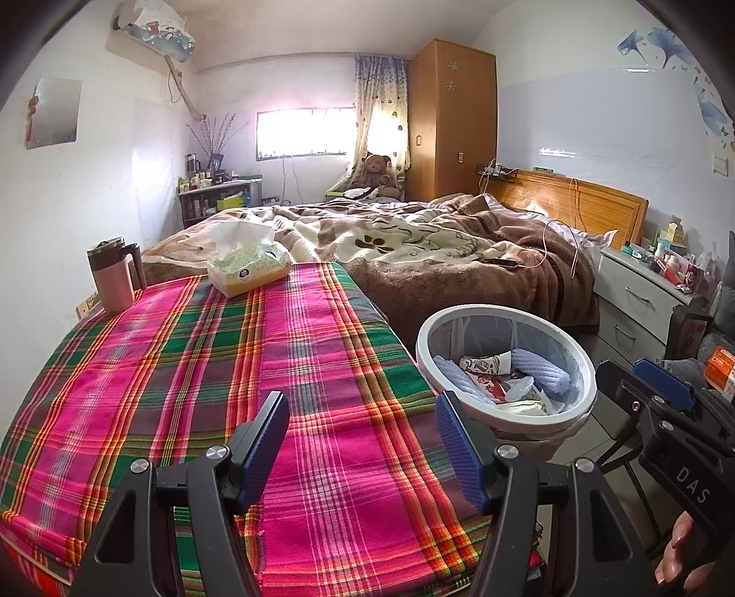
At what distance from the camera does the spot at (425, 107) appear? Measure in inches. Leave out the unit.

71

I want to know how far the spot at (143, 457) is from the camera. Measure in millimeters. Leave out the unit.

167

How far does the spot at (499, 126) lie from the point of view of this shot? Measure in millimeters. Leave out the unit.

1692

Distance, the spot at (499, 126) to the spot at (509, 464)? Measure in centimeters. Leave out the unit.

254

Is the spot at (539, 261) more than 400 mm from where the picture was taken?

yes

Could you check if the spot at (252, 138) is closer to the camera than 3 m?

yes

